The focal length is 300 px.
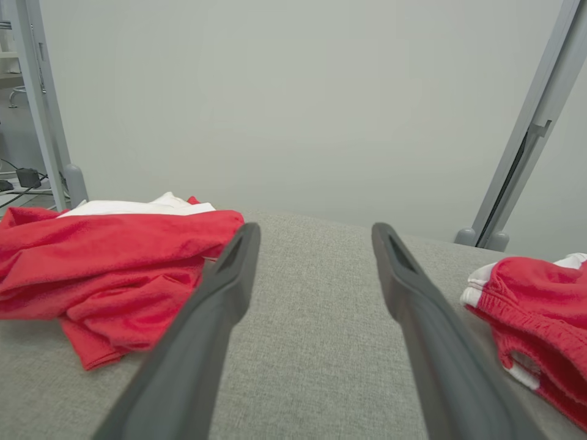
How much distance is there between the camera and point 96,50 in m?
0.644

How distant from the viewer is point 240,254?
91 mm

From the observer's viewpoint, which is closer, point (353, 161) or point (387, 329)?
point (387, 329)

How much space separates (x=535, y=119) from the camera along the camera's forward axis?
0.547 metres

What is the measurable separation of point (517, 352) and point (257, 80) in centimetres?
60.9

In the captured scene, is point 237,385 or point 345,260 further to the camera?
point 345,260

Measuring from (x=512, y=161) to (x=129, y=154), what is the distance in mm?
870

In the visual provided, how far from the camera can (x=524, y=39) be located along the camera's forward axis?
47.8 centimetres

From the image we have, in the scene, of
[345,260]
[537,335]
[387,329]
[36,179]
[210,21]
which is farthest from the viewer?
[36,179]

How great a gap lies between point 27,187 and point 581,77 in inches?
63.78

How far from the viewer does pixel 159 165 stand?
74.8cm

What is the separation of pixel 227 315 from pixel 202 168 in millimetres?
696

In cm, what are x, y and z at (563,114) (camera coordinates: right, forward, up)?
(53.5, 52.4, 21.0)

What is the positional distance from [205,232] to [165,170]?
0.583 m

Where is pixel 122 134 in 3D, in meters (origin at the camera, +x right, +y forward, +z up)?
(-0.396, 0.727, 0.199)

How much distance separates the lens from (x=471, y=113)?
55.4 cm

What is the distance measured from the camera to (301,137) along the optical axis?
648mm

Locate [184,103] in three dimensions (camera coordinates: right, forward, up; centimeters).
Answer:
(-23.5, 66.4, 25.2)

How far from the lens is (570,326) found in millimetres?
177

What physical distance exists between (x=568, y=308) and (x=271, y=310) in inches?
8.60

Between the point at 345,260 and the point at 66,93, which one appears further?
the point at 66,93

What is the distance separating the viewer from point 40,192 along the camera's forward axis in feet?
3.651

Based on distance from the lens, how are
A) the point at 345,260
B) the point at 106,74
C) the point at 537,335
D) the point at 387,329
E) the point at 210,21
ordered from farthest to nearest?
1. the point at 106,74
2. the point at 210,21
3. the point at 345,260
4. the point at 387,329
5. the point at 537,335
